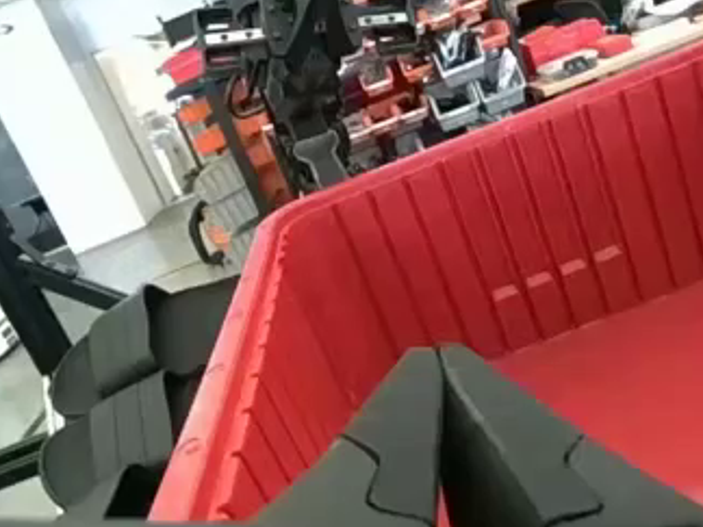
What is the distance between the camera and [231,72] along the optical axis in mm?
577

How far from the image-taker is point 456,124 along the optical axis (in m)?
2.384

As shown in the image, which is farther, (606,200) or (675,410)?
(606,200)

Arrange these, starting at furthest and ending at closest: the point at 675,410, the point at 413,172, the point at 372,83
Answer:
the point at 372,83 → the point at 413,172 → the point at 675,410

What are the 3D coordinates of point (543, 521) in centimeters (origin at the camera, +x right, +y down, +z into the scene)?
(1.6, 2.2, 5.9)

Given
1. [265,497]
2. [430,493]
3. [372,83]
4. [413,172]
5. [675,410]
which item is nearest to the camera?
[430,493]

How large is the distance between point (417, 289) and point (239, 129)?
210.9 centimetres

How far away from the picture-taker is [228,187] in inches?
110.26

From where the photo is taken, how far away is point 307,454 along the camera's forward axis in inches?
14.12

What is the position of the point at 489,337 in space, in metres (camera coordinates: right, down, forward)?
(0.125, 0.067, 0.640)

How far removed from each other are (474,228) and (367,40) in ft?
0.635

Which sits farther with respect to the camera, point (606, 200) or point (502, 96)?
point (502, 96)

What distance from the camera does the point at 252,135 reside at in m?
2.620

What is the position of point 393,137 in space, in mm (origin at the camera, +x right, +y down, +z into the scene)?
(146, -433, 2420)

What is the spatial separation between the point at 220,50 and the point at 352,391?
297 mm

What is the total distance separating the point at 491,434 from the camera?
0.244ft

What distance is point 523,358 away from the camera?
2.072ft

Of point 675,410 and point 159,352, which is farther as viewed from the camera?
point 159,352

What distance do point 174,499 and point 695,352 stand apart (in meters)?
0.446

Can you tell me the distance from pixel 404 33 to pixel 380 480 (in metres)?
0.606

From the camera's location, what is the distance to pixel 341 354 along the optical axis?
0.574 meters

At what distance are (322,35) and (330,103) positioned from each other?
0.279 ft

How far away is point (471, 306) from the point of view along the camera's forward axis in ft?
2.064
